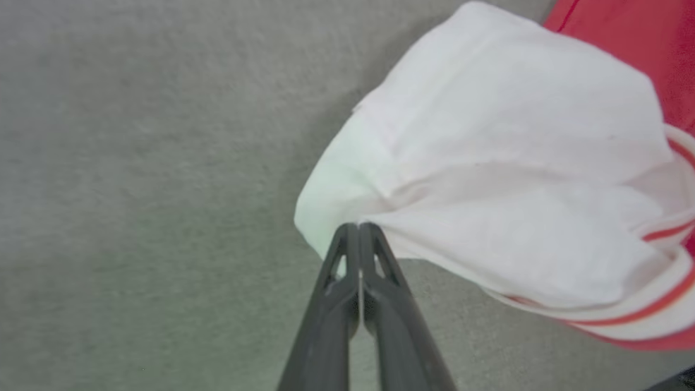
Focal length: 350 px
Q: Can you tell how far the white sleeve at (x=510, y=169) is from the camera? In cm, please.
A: 14.5 cm
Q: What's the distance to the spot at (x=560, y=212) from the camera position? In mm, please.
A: 143 mm
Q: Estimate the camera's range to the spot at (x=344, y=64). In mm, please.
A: 148 mm
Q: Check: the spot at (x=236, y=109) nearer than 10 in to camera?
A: yep
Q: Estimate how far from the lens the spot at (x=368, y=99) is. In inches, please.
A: 5.5 in
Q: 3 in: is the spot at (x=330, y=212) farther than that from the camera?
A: yep
